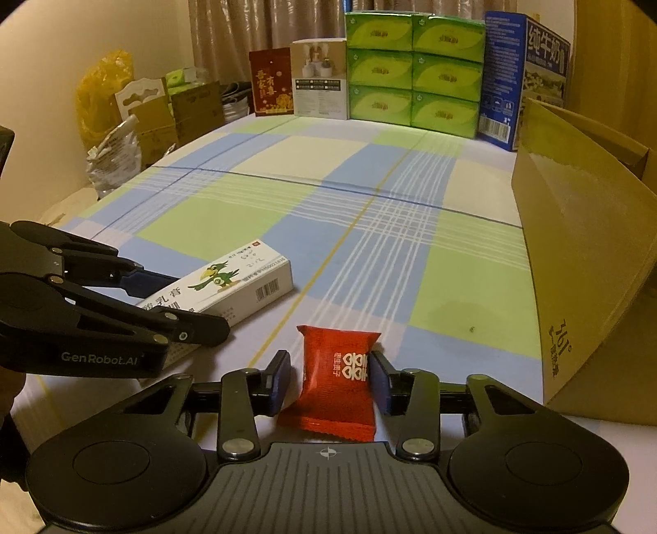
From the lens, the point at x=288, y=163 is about 40.3 centimeters away.
